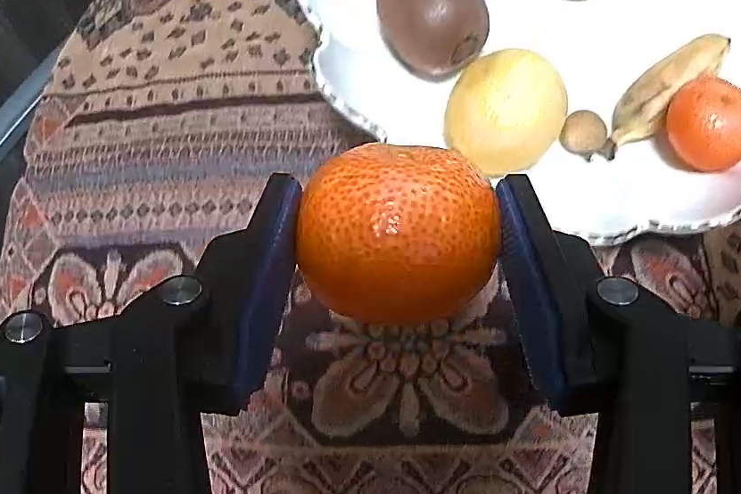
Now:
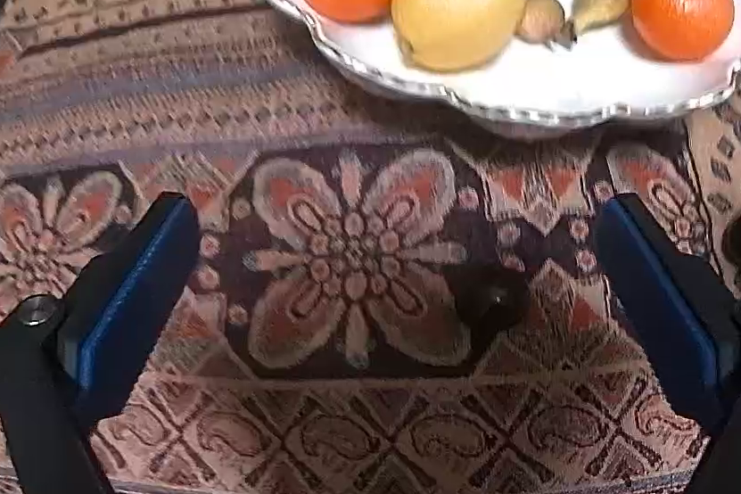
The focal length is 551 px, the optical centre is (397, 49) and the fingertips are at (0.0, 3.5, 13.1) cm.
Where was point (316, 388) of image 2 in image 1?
[372, 453]
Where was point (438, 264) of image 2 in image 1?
[482, 346]
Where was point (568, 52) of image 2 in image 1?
[608, 162]
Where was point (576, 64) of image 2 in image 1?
[614, 173]
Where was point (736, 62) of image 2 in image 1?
out of view
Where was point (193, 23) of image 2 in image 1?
[250, 109]
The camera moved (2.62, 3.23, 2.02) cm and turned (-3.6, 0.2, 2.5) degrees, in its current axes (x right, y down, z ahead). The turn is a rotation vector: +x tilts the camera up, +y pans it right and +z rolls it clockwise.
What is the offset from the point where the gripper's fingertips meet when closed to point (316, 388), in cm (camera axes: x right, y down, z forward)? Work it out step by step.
Match in image 1: (372, 453)
Lens distortion: too large to triangulate
Estimated depth ≈ 17.7 cm
Right of the camera ≈ -3.1 cm
Down from the camera ≈ 12.7 cm
From the fingertips = (right, down, depth) − fingertips = (-3.1, 12.7, 17.7) − (0.0, 3.5, 13.1) = (-3.1, 9.2, 4.6) cm
Is that point where the fingertips would close? no
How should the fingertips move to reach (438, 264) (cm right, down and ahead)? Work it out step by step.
Match in image 1: (482, 346)
Lens distortion: too large to triangulate
Estimated depth ≈ 20.4 cm
Right of the camera ≈ 1.6 cm
Down from the camera ≈ 8.4 cm
From the fingertips = (right, down, depth) − fingertips = (1.6, 8.4, 20.4) − (0.0, 3.5, 13.1) = (1.6, 4.9, 7.3) cm
Is that point where the fingertips would close? no
